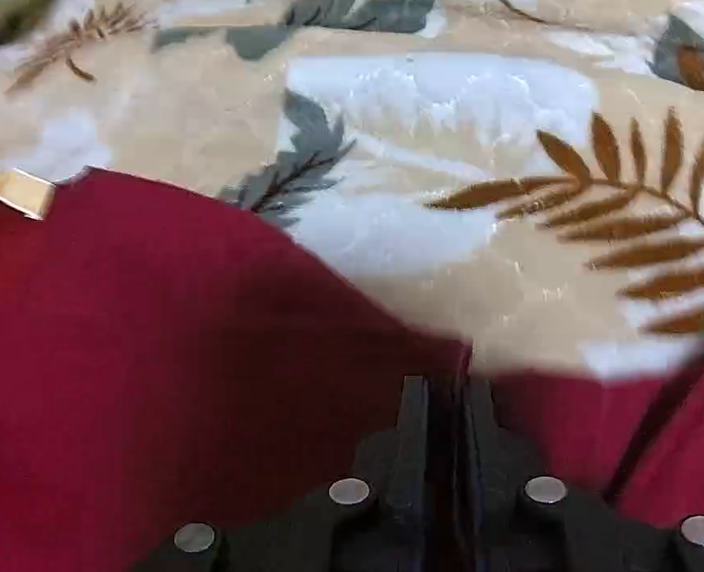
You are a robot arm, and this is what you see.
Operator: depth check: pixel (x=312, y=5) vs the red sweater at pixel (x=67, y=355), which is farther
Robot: Pixel (x=312, y=5)
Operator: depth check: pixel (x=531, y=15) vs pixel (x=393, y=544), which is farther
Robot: Pixel (x=531, y=15)
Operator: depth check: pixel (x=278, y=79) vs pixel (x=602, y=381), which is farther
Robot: Pixel (x=278, y=79)
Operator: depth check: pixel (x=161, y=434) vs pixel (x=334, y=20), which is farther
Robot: Pixel (x=334, y=20)
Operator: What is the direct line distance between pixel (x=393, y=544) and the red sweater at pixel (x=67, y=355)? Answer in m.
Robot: About 0.136 metres
